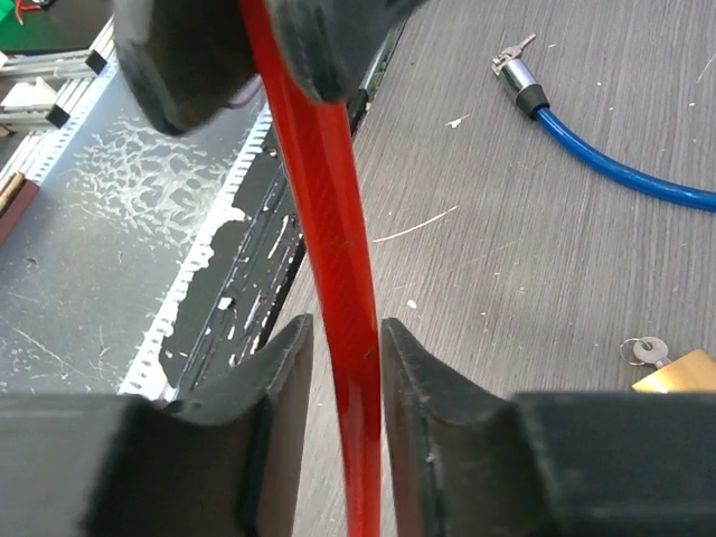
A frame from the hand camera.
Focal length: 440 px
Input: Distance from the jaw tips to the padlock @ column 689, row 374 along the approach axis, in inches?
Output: 1.5
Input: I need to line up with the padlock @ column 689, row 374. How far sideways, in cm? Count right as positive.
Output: 20.3
